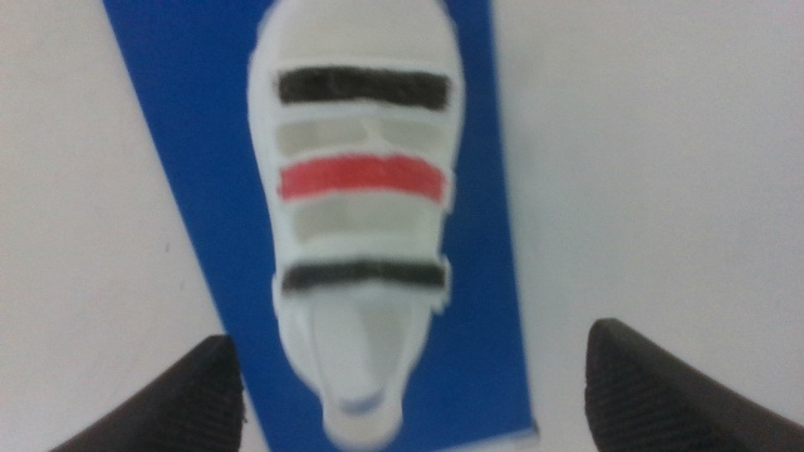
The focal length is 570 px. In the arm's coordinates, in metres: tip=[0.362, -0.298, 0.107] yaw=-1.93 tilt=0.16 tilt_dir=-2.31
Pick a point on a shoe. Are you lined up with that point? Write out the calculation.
Shoe: at (362, 200)
Where the gripper would land: (411, 319)
Offset right in the image ≈ -0.009 m
Offset up in the image ≈ 0.032 m
Image right, in the arm's axes = (cos(yaw), sin(yaw)) = (cos(-1.93), sin(-1.93)) = (-0.352, -0.936)
Image up, in the arm's axes = (-sin(yaw), cos(yaw)) = (0.936, -0.352)
Move = offset right * image right + offset up * image up = -0.009 * (-0.352, -0.936) + 0.032 * (0.936, -0.352) = (0.033, -0.003) m
New position = tip + move = (0.362, -0.298) + (0.033, -0.003) = (0.395, -0.301) m
Length of the move = sqrt(0.033^2 + (-0.003)^2) = 0.033 m
Lined up (within 0.02 m)? 0.033 >= 0.02, so no
